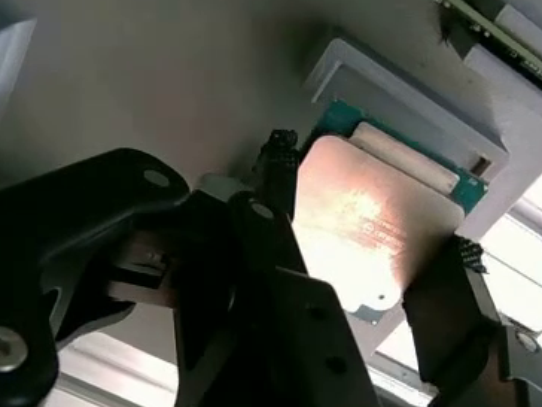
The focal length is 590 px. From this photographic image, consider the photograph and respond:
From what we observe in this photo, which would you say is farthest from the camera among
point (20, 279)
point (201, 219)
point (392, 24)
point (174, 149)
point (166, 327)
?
point (166, 327)

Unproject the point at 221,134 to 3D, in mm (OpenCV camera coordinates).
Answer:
(-14, -19, 174)

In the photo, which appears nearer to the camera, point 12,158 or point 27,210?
point 27,210

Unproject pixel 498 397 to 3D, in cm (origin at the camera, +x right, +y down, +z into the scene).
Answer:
(3.9, 3.3, 9.7)

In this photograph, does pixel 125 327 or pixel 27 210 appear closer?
pixel 27 210

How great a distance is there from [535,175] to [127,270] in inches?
4.86

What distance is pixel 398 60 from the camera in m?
0.16

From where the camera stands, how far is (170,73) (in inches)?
6.59

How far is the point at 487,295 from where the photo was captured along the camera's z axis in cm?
13.0

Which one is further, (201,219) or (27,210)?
(201,219)

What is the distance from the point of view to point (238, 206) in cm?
11.0

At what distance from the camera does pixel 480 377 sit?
0.11m

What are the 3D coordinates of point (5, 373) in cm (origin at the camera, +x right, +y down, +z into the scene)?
(-2.8, 1.8, 6.4)

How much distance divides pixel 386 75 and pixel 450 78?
0.070 feet

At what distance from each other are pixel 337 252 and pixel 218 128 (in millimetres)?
53

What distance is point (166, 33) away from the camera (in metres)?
0.16

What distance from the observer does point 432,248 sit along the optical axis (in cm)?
14.5

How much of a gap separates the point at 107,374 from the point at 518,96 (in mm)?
184

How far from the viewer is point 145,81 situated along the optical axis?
0.17m

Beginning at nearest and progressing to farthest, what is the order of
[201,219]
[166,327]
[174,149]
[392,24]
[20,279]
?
[20,279] < [201,219] < [392,24] < [174,149] < [166,327]

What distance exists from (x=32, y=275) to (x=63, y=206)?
0.02 m

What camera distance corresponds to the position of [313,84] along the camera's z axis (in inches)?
5.98
